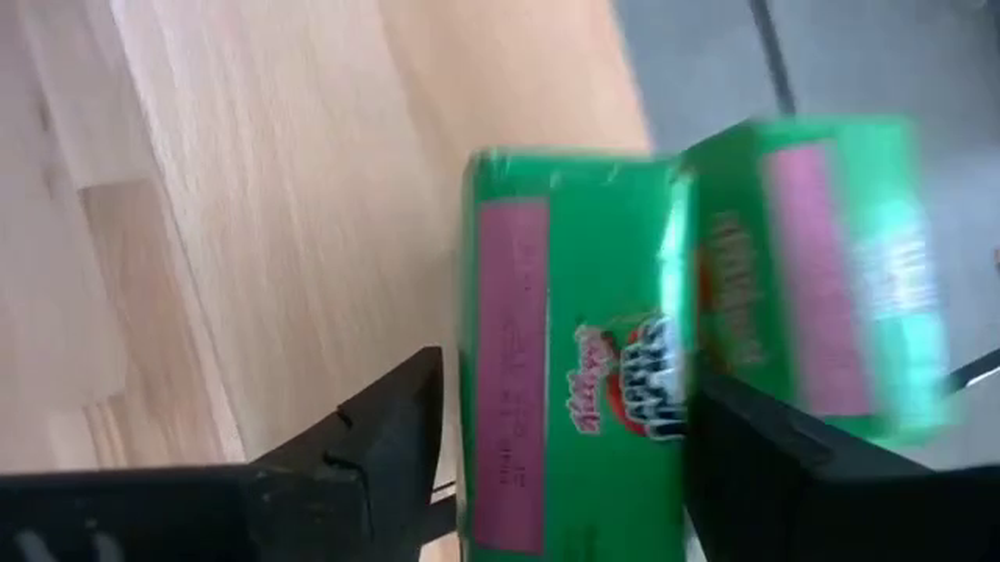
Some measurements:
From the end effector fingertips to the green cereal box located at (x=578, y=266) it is 1.4in.
